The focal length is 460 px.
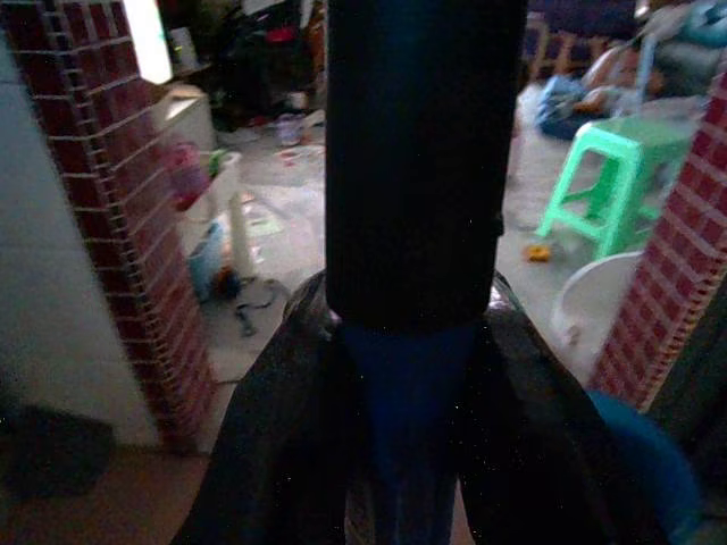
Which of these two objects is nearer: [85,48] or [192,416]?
[85,48]

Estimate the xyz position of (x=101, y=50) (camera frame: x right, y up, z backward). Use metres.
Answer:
(-0.326, 0.270, -0.573)

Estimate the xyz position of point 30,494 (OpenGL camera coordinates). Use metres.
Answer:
(-0.606, -0.408, -0.843)

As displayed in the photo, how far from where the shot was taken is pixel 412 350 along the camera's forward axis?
0.063 metres

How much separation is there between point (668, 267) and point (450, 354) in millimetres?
864

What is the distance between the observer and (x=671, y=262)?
76.4 cm

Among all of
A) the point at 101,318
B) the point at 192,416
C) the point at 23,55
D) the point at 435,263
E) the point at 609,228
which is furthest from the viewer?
the point at 609,228

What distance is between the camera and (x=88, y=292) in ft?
2.301

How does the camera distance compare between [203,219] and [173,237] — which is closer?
[173,237]

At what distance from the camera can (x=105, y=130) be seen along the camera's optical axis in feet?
1.925

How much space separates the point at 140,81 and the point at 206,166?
39.7cm

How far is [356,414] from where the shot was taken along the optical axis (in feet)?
0.210

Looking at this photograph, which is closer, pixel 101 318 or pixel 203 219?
pixel 101 318

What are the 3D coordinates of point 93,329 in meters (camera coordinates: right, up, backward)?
(-0.439, -0.099, -0.749)

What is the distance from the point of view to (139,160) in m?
0.674

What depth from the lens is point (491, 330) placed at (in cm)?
6.7

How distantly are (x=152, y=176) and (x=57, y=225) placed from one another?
150 mm

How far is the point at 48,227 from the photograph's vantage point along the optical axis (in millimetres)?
633

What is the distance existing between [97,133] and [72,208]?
11.1 centimetres

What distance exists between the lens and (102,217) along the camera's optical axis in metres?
0.618

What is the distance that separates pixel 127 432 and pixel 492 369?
1.023m

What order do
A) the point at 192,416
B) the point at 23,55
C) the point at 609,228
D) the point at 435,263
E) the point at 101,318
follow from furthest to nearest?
the point at 609,228, the point at 192,416, the point at 101,318, the point at 23,55, the point at 435,263

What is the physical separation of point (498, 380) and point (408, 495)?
0.026 m
